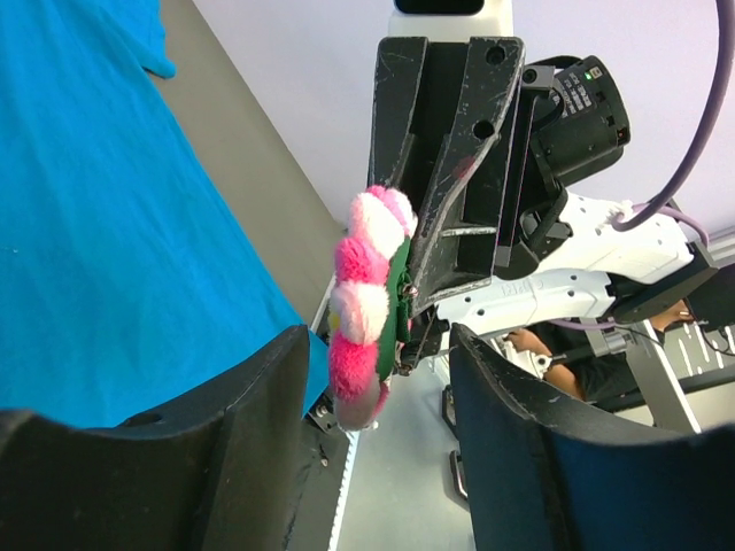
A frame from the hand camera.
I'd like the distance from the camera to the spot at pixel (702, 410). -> roughly 150.3 in
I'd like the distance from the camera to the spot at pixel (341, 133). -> roughly 27.4 in
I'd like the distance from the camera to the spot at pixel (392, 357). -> roughly 4.8 in
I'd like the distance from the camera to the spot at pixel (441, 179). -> roughly 6.2 in
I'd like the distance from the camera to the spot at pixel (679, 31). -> roughly 22.7 in
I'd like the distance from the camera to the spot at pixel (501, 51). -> roughly 7.1 in
